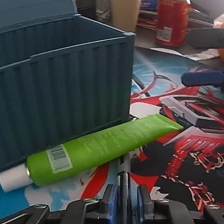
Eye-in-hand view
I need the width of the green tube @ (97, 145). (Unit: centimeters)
about 2.8 cm

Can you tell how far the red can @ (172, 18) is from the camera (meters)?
about 0.422 m

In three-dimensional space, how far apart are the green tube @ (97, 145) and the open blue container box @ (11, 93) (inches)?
about 3.2 in

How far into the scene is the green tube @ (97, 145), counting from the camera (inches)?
about 7.5 in

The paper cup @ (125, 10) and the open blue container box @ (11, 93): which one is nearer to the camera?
the open blue container box

